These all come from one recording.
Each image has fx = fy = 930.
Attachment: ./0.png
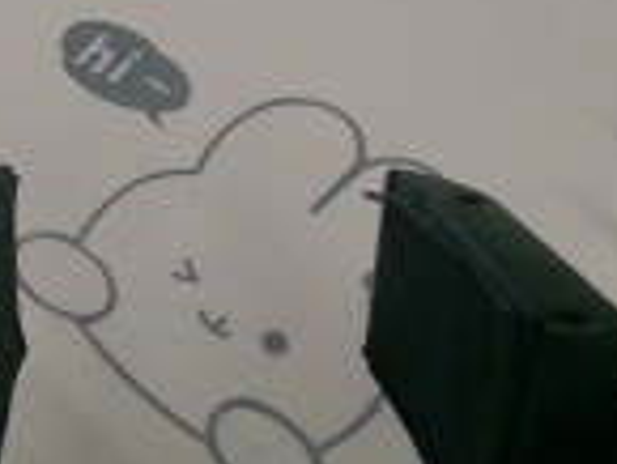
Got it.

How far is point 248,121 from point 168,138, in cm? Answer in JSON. {"answer_cm": 1.7}
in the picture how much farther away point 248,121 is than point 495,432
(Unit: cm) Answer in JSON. {"answer_cm": 10.3}
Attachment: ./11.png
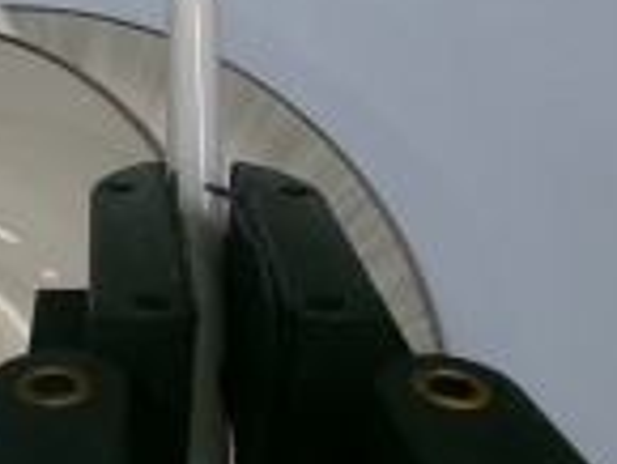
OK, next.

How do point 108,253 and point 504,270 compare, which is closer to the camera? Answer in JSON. {"answer": "point 108,253"}
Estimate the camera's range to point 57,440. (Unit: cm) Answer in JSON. {"answer_cm": 6.4}
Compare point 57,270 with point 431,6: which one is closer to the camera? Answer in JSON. {"answer": "point 57,270"}
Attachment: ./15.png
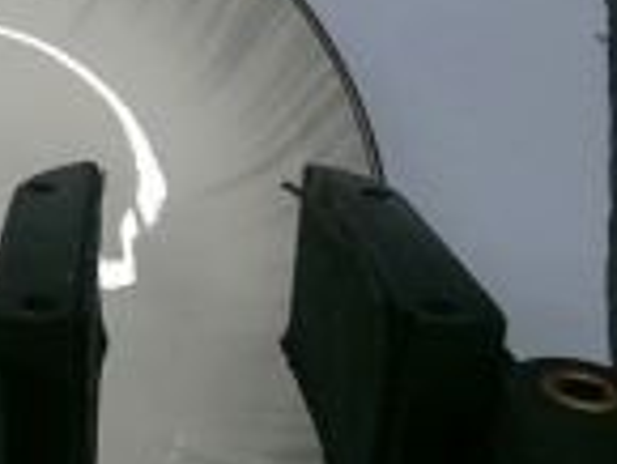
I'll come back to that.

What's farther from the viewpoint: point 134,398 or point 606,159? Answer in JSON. {"answer": "point 606,159"}
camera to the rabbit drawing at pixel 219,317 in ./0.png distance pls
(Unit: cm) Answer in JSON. {"answer_cm": 16.2}
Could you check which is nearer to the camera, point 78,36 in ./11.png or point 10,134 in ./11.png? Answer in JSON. {"answer": "point 10,134 in ./11.png"}
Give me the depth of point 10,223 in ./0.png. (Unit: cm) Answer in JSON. {"answer_cm": 9.9}
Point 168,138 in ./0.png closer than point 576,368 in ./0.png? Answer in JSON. {"answer": false}
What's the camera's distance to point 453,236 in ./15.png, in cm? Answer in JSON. {"answer_cm": 18.0}
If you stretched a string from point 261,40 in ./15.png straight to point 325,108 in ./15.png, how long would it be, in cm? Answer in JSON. {"answer_cm": 1.9}
